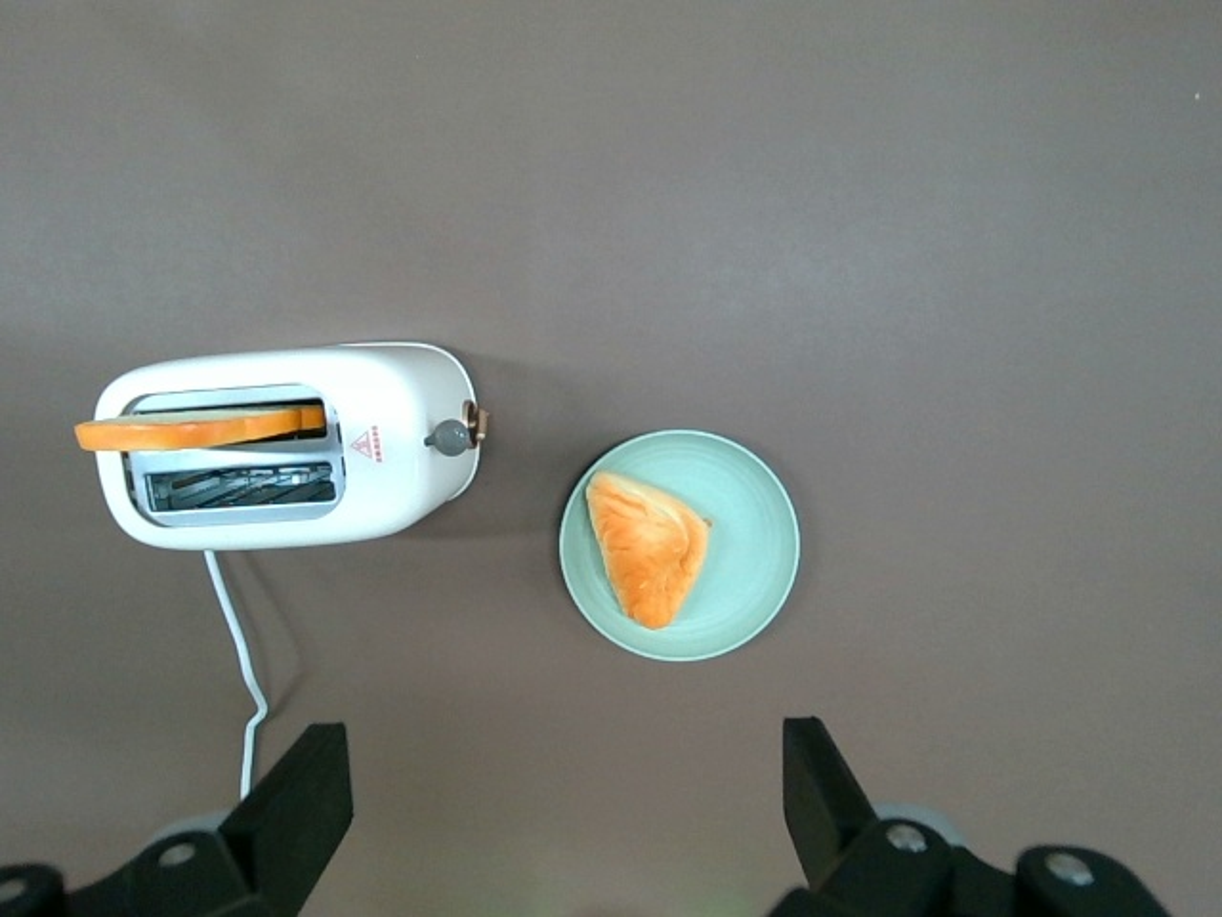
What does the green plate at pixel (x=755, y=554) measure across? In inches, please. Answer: Looks like 8.0 inches.
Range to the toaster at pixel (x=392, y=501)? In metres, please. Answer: Somewhere near 0.481 metres.
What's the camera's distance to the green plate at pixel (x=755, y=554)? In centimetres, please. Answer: That's 63.2 centimetres.
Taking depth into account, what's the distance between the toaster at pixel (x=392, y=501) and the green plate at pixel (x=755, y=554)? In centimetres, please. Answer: 30.9 centimetres or so.
